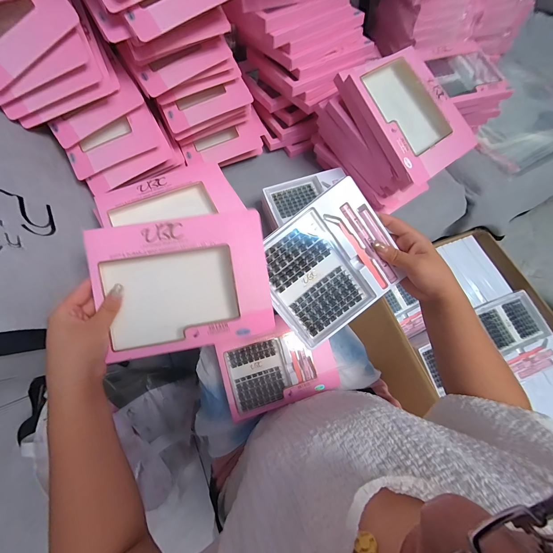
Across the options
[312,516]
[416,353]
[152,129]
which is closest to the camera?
[312,516]

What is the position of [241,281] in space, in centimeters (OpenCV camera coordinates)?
(-4.4, 0.6, 32.8)

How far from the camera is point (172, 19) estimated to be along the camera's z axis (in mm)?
380

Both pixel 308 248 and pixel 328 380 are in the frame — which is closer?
pixel 308 248

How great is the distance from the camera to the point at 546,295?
102.3cm

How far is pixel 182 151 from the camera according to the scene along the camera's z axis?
0.542 meters

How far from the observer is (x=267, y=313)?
33.7cm

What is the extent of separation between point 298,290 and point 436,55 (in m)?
0.620

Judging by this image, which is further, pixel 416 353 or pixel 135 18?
pixel 416 353

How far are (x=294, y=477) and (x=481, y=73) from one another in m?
0.804

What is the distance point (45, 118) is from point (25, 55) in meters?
0.080

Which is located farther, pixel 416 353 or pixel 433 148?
pixel 416 353

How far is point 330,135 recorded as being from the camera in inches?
20.35

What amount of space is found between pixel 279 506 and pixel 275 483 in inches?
0.81

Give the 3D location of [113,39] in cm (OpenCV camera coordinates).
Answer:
(-23.8, -34.6, 38.5)

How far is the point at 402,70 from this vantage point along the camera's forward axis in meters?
0.459

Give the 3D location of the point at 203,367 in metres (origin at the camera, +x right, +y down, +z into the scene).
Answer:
(-0.144, 0.178, 0.516)

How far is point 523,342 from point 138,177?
0.902 metres

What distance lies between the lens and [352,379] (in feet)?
1.648

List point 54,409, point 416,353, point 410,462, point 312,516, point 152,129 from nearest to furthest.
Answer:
point 312,516
point 410,462
point 54,409
point 152,129
point 416,353

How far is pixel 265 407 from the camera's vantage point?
19.16 inches

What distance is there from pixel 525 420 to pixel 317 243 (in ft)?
0.956

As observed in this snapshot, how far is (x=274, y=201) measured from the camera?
0.516 meters
